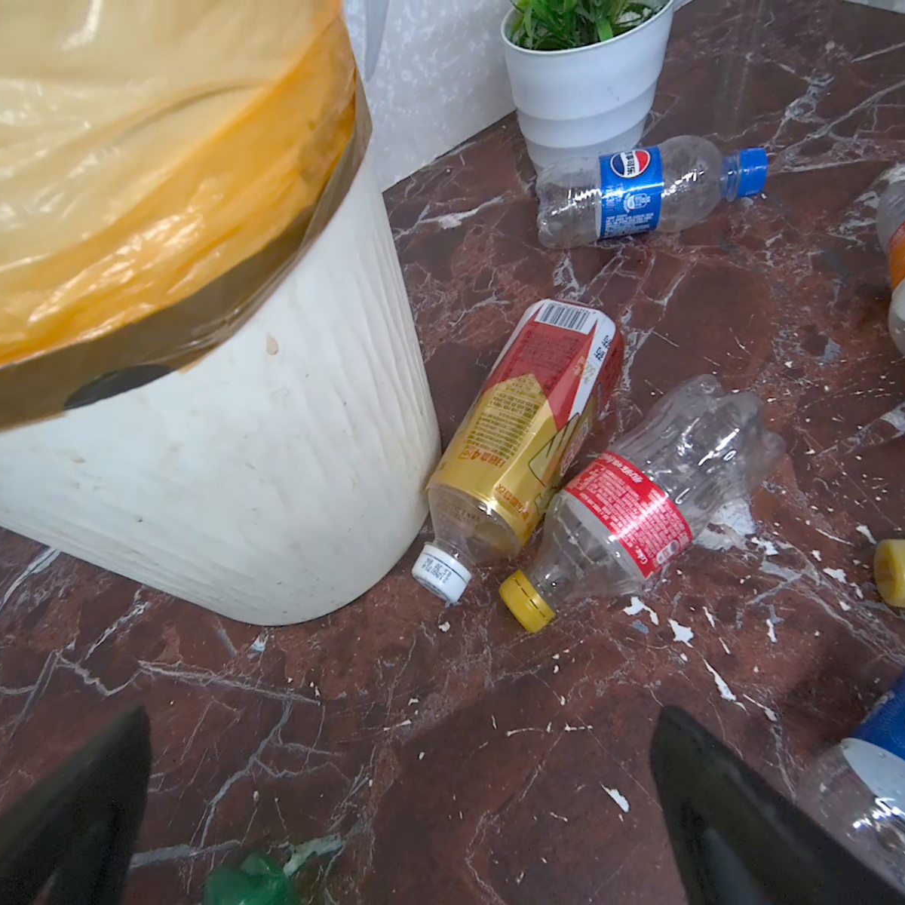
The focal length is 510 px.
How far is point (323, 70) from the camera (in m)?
0.148
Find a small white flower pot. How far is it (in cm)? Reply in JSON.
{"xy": [585, 89], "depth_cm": 38.5}
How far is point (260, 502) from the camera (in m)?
0.209
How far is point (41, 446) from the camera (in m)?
0.148
